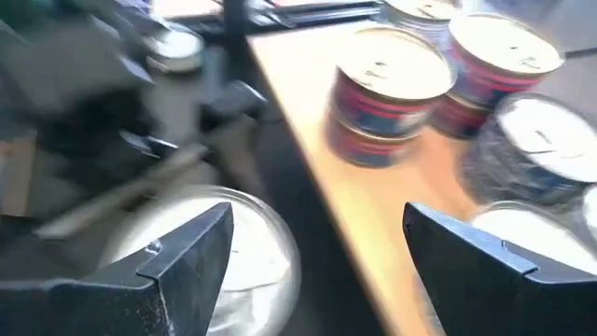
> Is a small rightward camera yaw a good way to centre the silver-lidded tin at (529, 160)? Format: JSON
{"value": "yes"}
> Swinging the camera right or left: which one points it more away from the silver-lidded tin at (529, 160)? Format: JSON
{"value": "left"}
